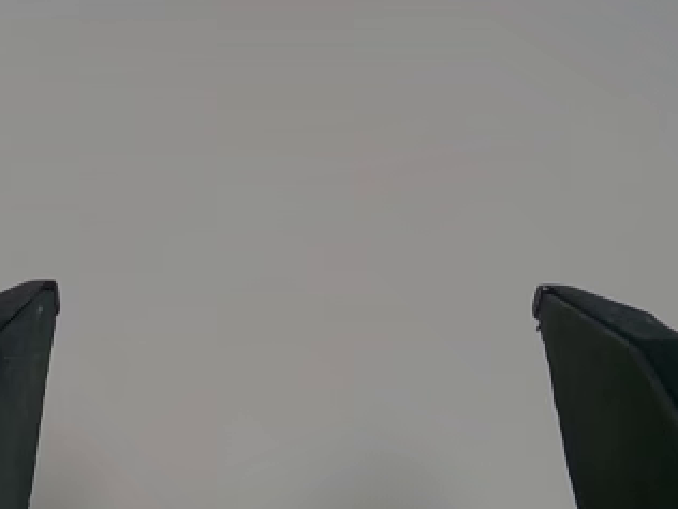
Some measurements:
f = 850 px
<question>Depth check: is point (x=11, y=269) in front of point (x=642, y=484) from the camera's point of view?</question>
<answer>no</answer>
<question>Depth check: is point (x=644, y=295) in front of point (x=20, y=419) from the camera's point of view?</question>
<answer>no</answer>
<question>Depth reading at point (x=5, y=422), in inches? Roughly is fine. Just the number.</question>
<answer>4</answer>
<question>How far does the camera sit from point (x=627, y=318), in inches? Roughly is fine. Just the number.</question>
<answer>4</answer>
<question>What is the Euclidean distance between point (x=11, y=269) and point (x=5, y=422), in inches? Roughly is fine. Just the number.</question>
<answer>7</answer>
